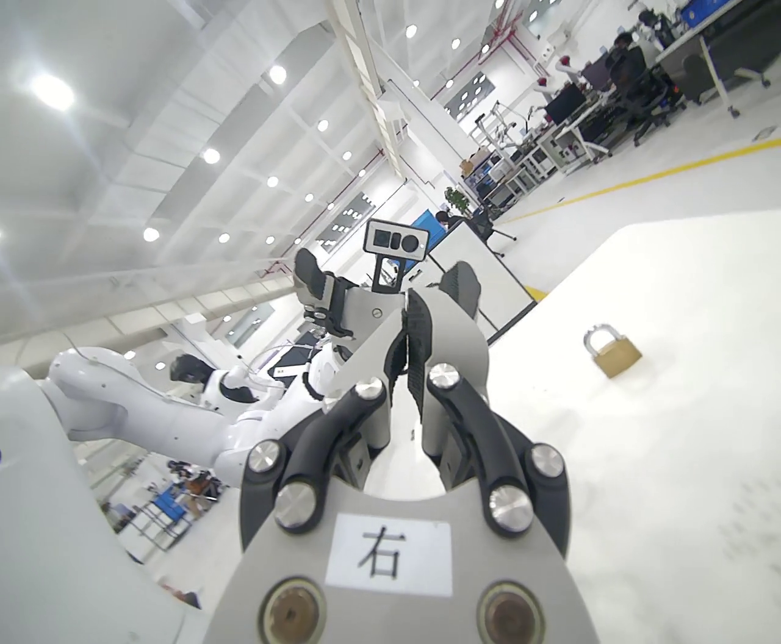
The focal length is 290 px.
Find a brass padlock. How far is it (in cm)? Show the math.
Pixel: (619, 354)
Opposite edges: (594, 362), (623, 336)
Apparent span = sqrt((623 - 594)^2 + (362 - 336)^2) = 39 px
Actual span ≈ 4.2 cm
Depth = focal length * actual span / apparent span = 290 * 4.2 / 39 = 31.2 cm
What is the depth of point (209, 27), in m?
2.296
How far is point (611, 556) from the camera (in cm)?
20.0
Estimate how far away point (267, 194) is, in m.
4.793
